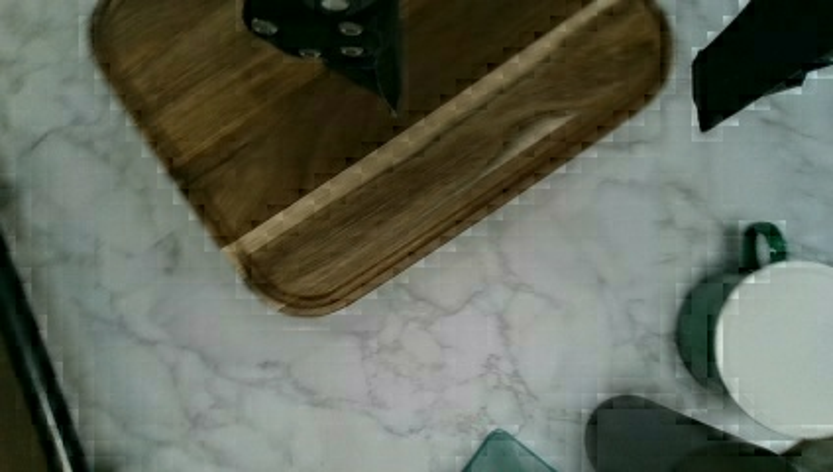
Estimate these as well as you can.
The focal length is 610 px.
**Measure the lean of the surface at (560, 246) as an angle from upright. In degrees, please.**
90

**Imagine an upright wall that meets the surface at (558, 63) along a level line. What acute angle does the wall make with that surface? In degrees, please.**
86

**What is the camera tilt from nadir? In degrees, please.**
3

